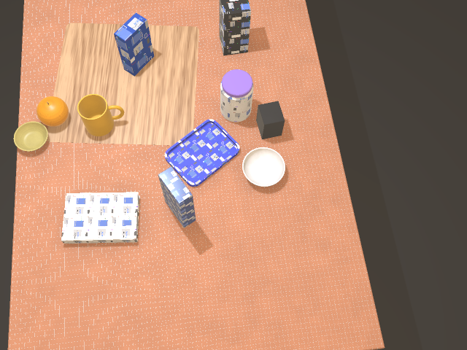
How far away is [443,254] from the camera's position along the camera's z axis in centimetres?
215.0

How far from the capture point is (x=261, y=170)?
140.3 cm

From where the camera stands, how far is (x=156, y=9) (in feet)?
5.32

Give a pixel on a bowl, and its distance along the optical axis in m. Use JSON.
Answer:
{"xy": [263, 167], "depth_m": 1.408}

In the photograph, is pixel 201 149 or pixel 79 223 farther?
pixel 201 149

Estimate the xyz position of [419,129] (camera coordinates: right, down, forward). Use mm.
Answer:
(854, -209, 2385)

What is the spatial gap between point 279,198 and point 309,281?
8.98 inches

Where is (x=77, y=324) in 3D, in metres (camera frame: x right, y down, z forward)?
(-0.369, 0.356, 1.236)

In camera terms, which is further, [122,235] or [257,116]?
[257,116]

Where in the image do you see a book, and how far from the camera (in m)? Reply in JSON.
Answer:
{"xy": [101, 218], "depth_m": 1.315}

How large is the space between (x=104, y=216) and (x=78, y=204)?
0.08 meters

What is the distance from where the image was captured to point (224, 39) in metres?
1.49

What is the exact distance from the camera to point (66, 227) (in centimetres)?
130.3

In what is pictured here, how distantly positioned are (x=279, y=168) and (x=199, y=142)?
0.761 feet

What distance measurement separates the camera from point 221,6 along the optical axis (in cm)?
141.7

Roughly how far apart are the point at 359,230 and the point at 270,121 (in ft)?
3.25

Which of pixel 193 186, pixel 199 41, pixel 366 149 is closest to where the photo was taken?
pixel 193 186

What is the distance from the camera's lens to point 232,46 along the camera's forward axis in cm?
152.2

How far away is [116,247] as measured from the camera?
131.3cm
